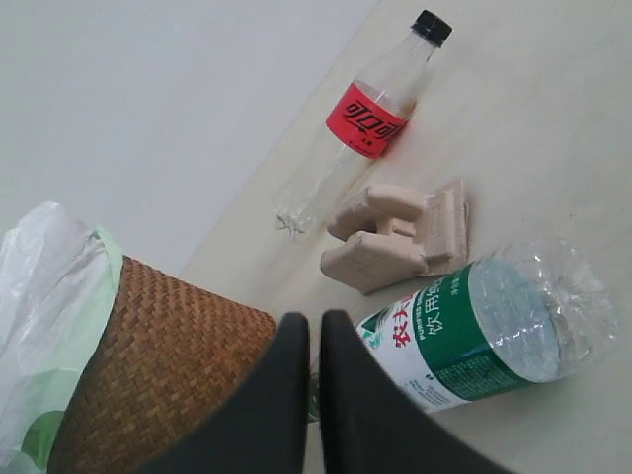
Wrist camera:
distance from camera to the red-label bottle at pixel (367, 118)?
Seen from the camera, the red-label bottle at pixel (367, 118) lies at a depth of 0.429 metres.

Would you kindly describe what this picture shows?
Two clear plastic bottles, one with a red label and one with a green and white label, lie on a pale surface with a beige object between them, beside a brown woven basket with a whitish plastic liner, while dark gripper fingers reach in from the bottom edge.

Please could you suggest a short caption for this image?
Plastic bottles beside a lined woven basket

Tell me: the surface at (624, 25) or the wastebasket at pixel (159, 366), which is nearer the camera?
In the comparison between the surface at (624, 25) and the wastebasket at pixel (159, 366), the closer to the camera is the surface at (624, 25).

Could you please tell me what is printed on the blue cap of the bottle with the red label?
Its cap is black, not blue.

